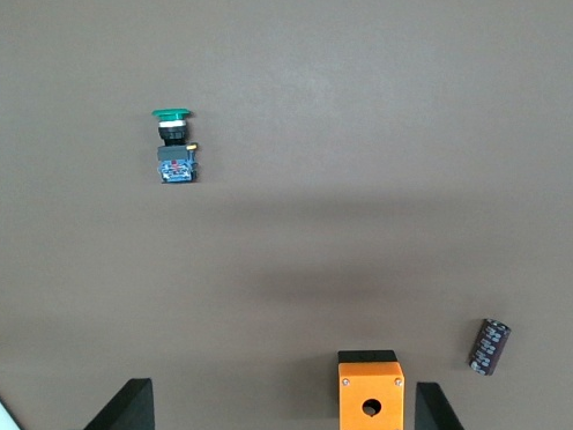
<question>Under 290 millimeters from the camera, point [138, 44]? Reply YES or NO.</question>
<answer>NO</answer>
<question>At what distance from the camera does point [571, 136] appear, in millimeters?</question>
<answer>~483 millimeters</answer>
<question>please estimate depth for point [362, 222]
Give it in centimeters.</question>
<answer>~51.7 centimeters</answer>
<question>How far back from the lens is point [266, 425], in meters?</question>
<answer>~0.572 meters</answer>
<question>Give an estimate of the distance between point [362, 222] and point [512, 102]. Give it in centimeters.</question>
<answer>~21.3 centimeters</answer>
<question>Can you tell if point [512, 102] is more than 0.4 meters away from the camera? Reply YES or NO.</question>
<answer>YES</answer>
